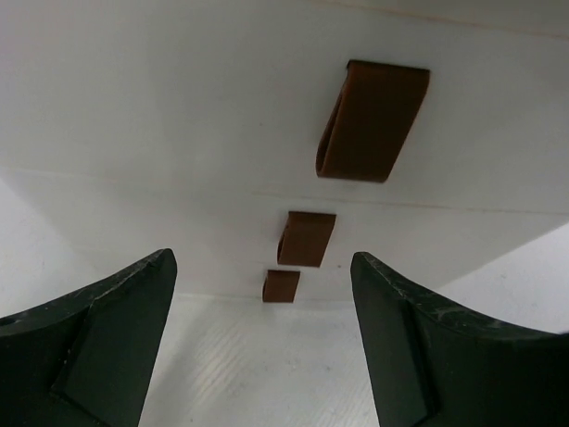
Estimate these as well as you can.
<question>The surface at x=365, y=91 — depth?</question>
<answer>About 0.089 m.</answer>
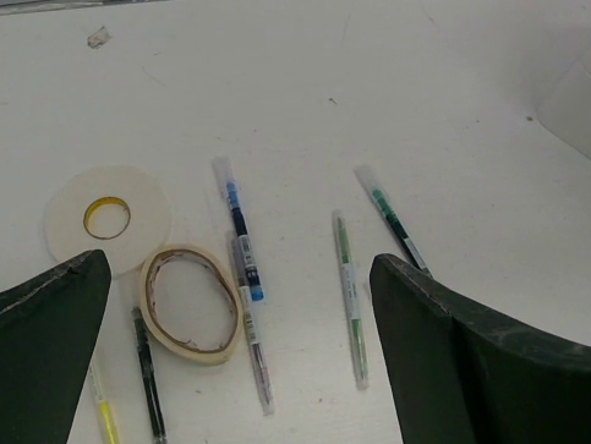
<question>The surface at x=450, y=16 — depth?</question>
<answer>About 0.572 m.</answer>
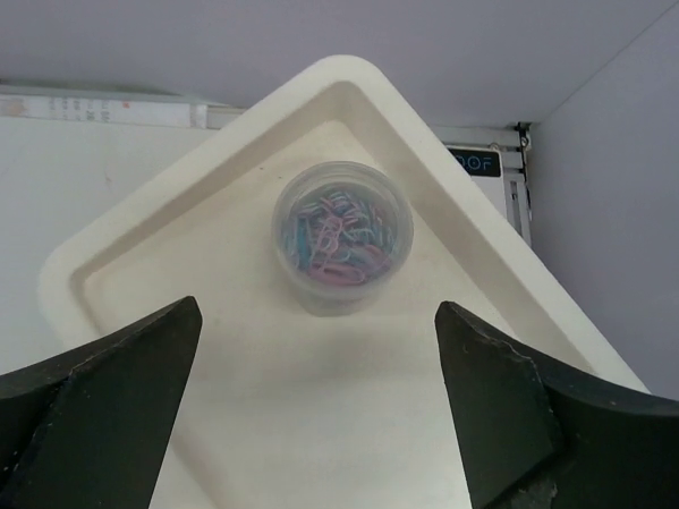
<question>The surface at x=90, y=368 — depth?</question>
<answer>About 0.085 m.</answer>
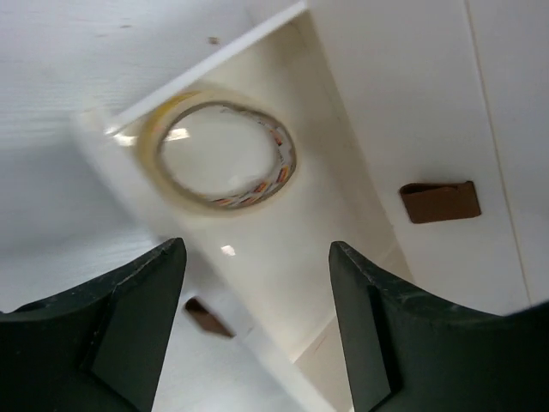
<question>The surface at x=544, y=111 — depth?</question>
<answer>About 0.119 m.</answer>
